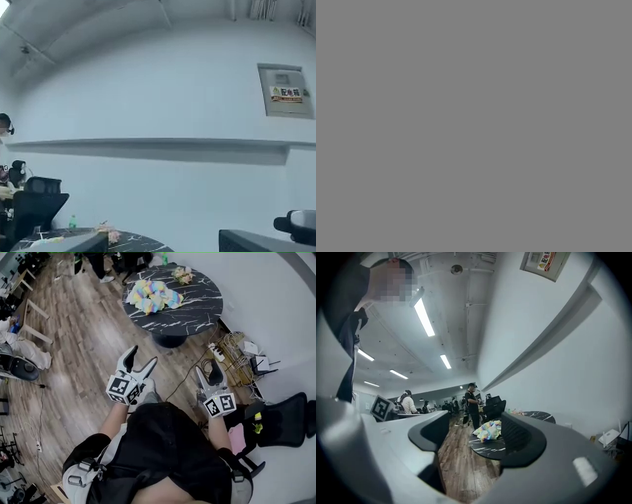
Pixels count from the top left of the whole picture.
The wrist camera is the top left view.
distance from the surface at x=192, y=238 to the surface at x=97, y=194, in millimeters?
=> 1046 mm
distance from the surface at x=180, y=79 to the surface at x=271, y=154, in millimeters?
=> 1040 mm
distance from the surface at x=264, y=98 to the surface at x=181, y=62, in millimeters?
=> 859 mm
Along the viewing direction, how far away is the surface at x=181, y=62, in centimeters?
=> 151.0 cm
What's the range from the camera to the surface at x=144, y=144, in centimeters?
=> 142.2 cm
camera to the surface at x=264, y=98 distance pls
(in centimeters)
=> 109.7 cm
